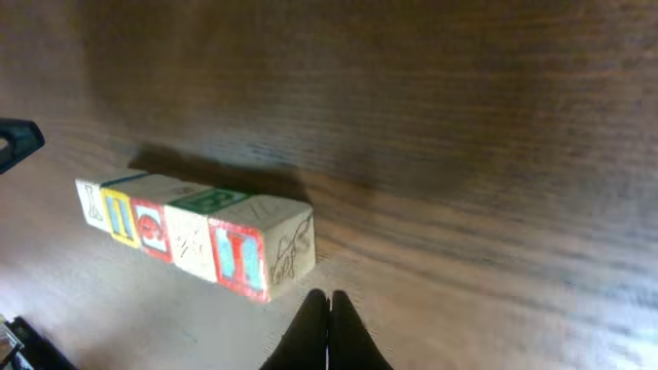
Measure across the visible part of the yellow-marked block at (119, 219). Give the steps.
Real span ≈ 2.9 cm
Opposite edges: (113, 190), (125, 244)
Span in pixels = sqrt((125 - 113)^2 + (244 - 190)^2) = 55 px
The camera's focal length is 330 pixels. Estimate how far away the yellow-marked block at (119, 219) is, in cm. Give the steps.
Distance from the camera = focal length * real span / span in pixels = 330 * 2.9 / 55 = 17.4 cm
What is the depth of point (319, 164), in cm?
13.0
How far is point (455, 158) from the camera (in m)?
0.101
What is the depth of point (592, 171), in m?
0.083
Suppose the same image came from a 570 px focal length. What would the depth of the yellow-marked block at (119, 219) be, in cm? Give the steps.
Distance from the camera = focal length * real span / span in pixels = 570 * 2.9 / 55 = 30.1 cm
